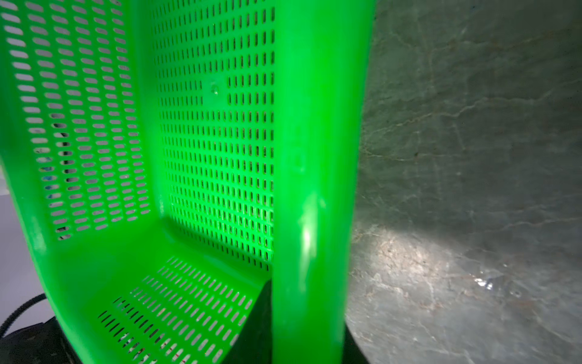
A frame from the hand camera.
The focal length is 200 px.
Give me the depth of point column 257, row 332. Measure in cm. 6.4 centimeters
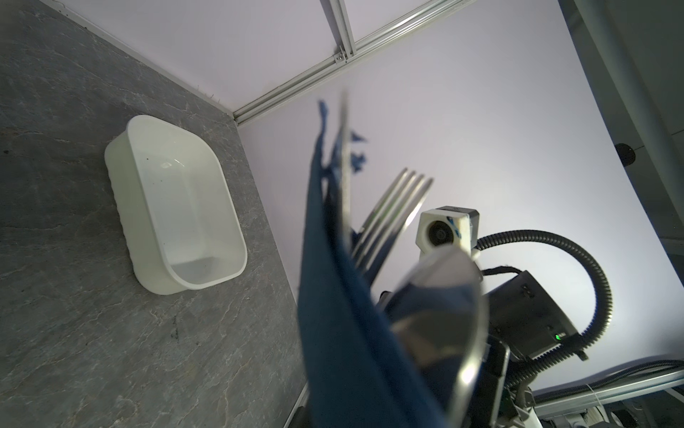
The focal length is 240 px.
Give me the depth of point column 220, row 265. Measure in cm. 42.2 centimeters
